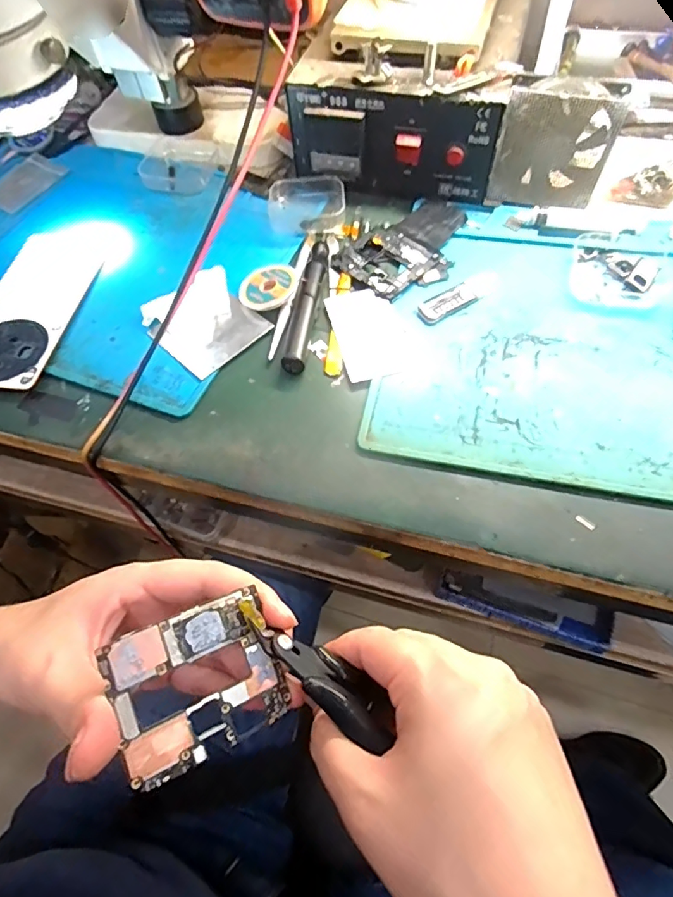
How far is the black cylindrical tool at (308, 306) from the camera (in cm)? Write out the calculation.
Edge pixels: (323, 236), (289, 375)
Actual size across the view ≈ 10.5 cm
Apparent size = √((323 − 289)² + (375 − 236)²) = 143 px
Focal length ≈ 500 px
Depth = focal length × actual size / apparent size = 500 × 10.5 / 143 = 36.7 cm
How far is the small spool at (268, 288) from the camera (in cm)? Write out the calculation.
Edge pixels: (239, 287), (295, 287)
Actual size across the view ≈ 4.2 cm
Apparent size = 295 − 239 = 56 px
Depth = focal length × actual size / apparent size = 500 × 4.2 / 56 = 37.5 cm
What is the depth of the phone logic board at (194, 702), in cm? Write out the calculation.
Edge pixels: (119, 732), (283, 669)
Actual size across the view ≈ 7.1 cm
Apparent size = √((283 − 119)² + (732 − 669)²) = 176 px
Depth = focal length × actual size / apparent size = 500 × 7.1 / 176 = 20.2 cm
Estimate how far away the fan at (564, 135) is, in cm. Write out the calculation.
Edge pixels: (484, 201), (625, 102)
Actual size across the view ≈ 13.0 cm
Apparent size = √((625 − 484)² + (201 − 102)²) = 172 px
Depth = focal length × actual size / apparent size = 500 × 13.0 / 172 = 37.8 cm
